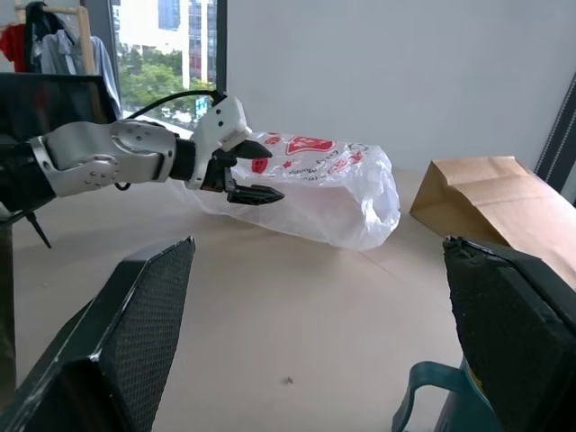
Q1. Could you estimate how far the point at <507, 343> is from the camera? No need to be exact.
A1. 3 inches.

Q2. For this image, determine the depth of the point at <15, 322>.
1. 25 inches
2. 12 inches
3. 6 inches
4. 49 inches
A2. 2

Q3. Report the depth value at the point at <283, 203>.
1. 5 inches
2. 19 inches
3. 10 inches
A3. 2

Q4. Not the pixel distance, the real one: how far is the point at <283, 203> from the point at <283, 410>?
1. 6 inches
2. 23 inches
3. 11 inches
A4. 3

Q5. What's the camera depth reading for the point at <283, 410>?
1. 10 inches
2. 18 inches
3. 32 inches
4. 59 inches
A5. 1

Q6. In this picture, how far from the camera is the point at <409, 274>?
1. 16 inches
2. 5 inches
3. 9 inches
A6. 1

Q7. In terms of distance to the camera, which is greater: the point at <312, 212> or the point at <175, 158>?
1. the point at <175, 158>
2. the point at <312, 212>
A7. 2

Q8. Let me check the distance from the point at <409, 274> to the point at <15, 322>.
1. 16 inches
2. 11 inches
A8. 1

